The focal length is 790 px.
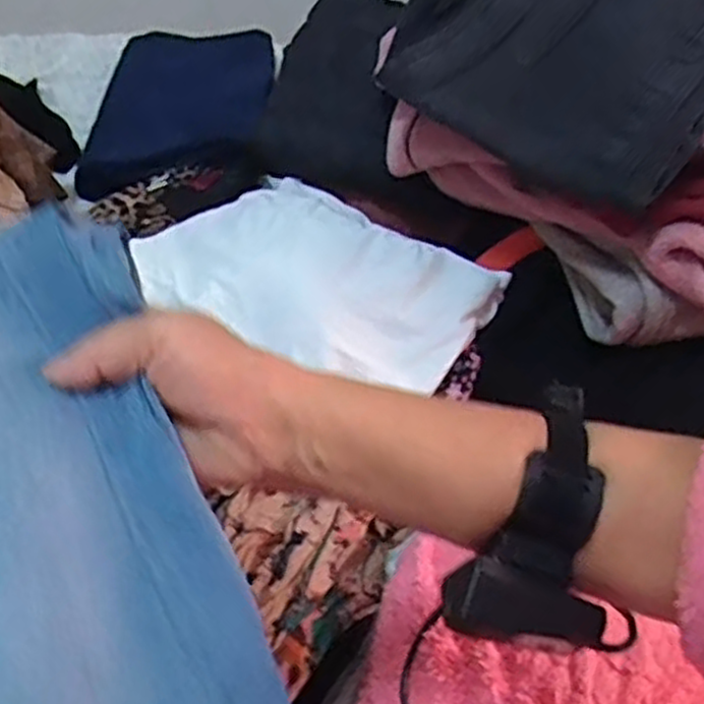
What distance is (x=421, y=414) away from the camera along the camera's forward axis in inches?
14.06

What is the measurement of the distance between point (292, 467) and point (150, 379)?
72mm

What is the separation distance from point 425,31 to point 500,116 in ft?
0.342

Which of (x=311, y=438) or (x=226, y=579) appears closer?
(x=226, y=579)

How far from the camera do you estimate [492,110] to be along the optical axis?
64.2cm

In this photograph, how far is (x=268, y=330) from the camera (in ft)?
2.216

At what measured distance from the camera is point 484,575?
1.105ft

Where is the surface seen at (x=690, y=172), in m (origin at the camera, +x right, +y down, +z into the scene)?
(0.252, -0.132, 0.608)

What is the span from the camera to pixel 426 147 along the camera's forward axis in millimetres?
761

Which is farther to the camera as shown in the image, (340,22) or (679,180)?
(340,22)

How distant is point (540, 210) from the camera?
0.704 metres

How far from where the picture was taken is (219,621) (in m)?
0.293

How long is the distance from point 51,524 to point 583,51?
0.512m

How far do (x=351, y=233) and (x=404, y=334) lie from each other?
0.349 feet

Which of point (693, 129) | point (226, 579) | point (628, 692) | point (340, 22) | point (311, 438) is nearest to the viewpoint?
point (226, 579)

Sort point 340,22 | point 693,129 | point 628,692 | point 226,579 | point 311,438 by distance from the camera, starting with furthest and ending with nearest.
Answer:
point 340,22, point 693,129, point 628,692, point 311,438, point 226,579

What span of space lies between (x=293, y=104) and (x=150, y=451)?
58.9cm

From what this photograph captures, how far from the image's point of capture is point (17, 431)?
1.074 feet

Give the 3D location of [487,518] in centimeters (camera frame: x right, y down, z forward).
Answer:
(6.1, 7.5, 35.1)

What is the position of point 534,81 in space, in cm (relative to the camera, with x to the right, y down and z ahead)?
(13.9, -20.4, 62.5)

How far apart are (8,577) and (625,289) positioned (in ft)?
1.683

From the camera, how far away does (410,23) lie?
68.9 cm
